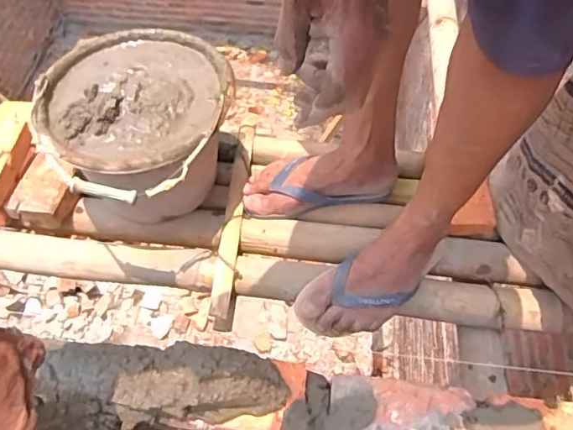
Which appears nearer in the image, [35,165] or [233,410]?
[233,410]

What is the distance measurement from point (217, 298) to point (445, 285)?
33.7 cm

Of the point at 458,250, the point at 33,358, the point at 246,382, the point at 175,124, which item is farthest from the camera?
the point at 458,250

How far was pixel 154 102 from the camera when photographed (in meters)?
0.736

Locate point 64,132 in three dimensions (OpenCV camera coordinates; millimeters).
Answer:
(-304, -113, 706)

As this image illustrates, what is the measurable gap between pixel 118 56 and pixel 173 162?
255mm

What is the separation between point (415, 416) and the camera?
1.921 ft

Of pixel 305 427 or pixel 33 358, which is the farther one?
pixel 305 427

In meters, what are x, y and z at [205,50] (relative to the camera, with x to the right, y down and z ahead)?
(-0.125, -0.251, 0.796)

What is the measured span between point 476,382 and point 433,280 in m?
0.161

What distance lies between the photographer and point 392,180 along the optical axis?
87.4cm

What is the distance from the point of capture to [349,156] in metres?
0.806

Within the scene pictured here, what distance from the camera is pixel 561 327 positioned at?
778mm

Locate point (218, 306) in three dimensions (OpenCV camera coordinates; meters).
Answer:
(-0.099, 0.132, 0.755)

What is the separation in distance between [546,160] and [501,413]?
324mm

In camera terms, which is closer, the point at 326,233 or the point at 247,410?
the point at 247,410

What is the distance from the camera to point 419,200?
2.253 feet

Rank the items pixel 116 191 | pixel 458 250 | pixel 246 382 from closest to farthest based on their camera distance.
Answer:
pixel 246 382 → pixel 116 191 → pixel 458 250

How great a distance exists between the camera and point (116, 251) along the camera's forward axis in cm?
81.0

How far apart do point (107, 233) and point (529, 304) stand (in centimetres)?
65.9

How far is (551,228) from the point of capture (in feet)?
2.321

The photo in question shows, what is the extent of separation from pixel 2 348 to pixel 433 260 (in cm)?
60.3

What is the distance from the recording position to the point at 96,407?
54.8 cm
